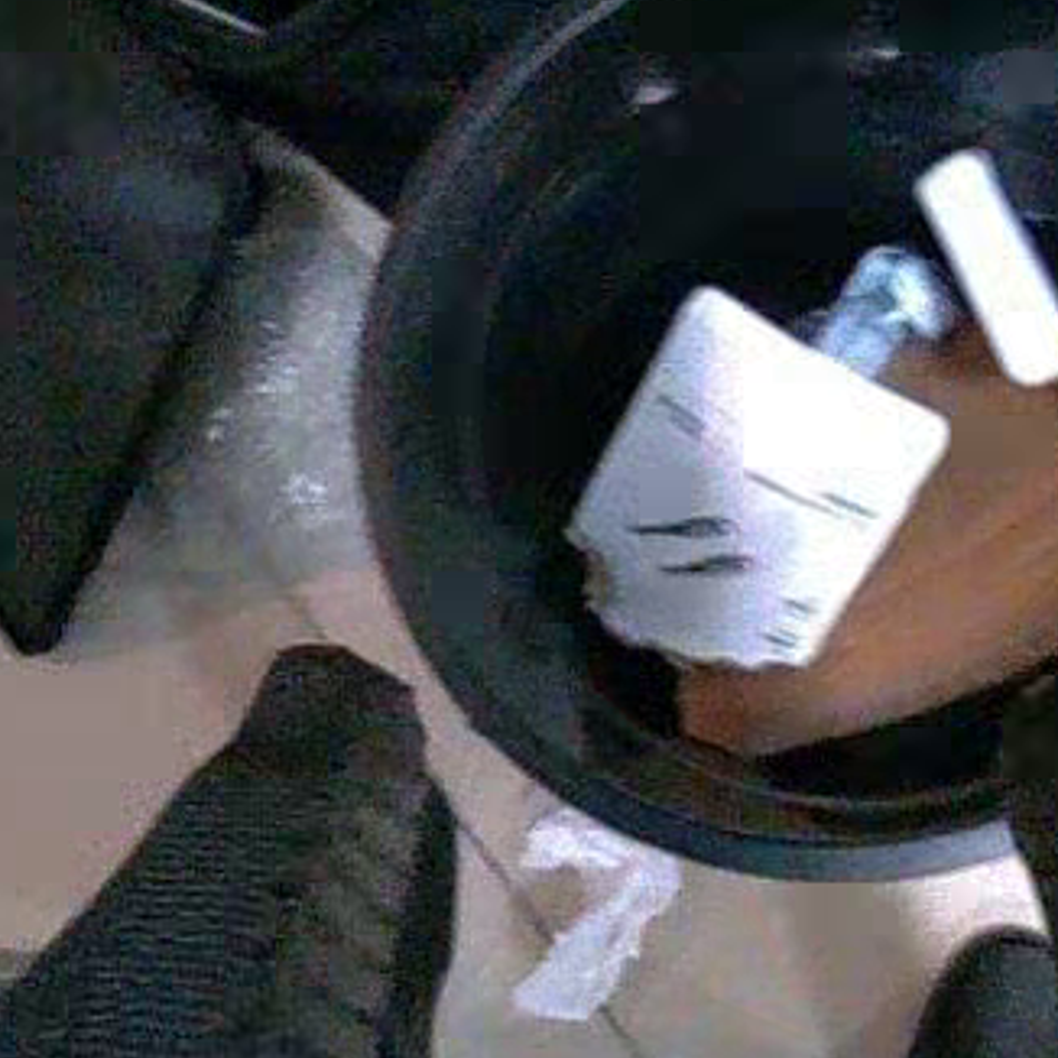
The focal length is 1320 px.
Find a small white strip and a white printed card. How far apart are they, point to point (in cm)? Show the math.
Small white strip: at (1001, 264), depth ≈ 40.6 cm
White printed card: at (757, 481), depth ≈ 42.6 cm
Offset across the image ≈ 9.9 cm
Depth offset = 42.6 - 40.6 = 2.0 cm
Total distance = √(offset across the image² + depth offset²) = √(9.9² + 2.0²) = 10.1 cm
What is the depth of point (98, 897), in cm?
7.1
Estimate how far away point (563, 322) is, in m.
0.436
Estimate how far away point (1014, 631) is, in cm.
43.3
